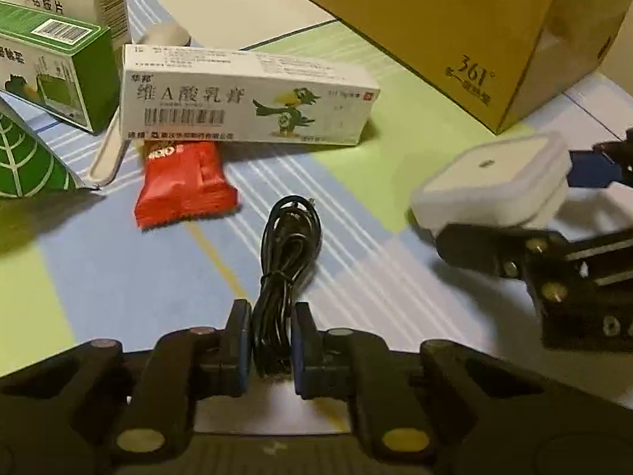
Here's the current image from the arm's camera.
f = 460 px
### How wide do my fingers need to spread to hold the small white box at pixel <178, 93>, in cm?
4.3 cm

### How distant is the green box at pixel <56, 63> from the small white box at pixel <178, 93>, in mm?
80 mm

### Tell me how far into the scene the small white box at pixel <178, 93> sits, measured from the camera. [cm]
18.9 cm

